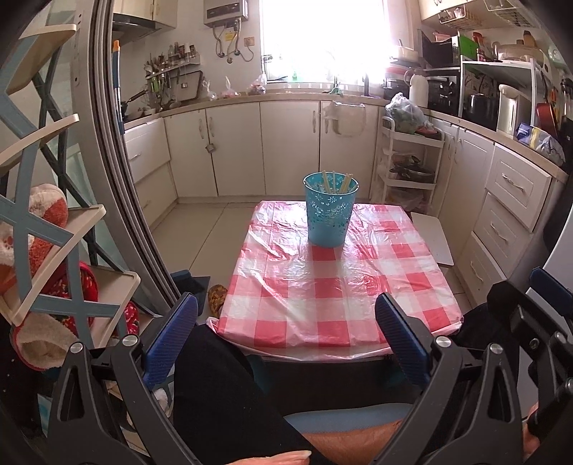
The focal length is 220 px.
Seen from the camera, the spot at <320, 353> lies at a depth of 33.0 cm.
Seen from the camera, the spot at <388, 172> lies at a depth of 113.1 cm.
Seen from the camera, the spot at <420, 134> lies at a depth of 96.4 cm.
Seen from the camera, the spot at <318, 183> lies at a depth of 55.7 cm.
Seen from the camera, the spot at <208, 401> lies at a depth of 22.5 cm.
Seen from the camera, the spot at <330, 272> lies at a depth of 48.3 cm.
